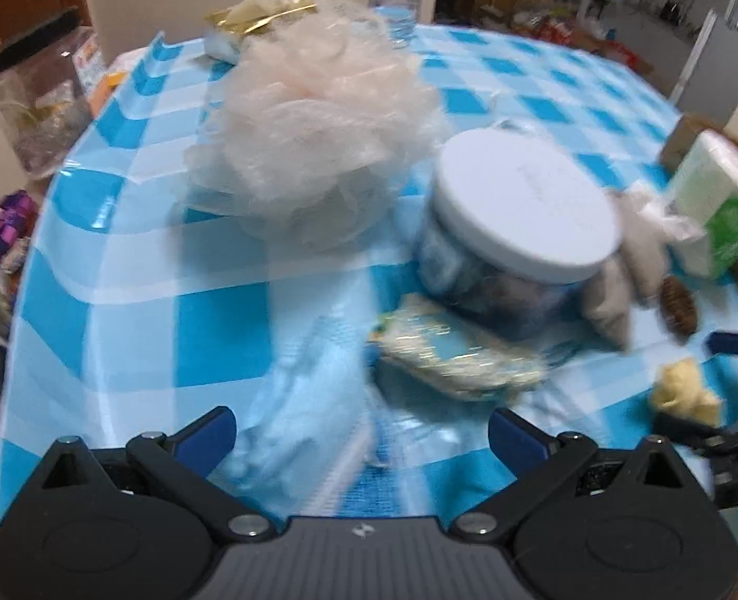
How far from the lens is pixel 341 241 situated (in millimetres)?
218

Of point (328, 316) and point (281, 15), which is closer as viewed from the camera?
point (328, 316)

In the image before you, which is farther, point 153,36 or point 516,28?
point 516,28

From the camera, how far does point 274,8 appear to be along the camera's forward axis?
342 mm

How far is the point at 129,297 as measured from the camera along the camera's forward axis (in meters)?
0.194

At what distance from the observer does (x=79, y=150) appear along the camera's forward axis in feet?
0.729

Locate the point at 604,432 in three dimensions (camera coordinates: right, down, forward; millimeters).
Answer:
(129, 71, 174)

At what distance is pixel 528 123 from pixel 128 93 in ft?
1.325

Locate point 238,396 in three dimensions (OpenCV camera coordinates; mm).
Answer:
(-62, 45, 173)

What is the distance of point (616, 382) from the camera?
0.192 metres

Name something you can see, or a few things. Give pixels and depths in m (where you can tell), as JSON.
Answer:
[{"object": "white-lidded jar", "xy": [518, 230], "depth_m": 0.150}, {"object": "brocade pouch", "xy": [456, 355], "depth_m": 0.164}, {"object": "crumpled blue face mask", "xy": [305, 386]}]

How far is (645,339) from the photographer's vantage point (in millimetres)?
210

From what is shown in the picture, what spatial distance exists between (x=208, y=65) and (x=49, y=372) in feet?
1.291

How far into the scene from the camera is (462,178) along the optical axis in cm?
16.3

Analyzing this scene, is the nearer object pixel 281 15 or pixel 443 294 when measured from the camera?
pixel 443 294

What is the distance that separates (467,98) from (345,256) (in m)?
0.248

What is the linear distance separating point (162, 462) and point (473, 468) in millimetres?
137

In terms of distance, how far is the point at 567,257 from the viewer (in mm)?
145
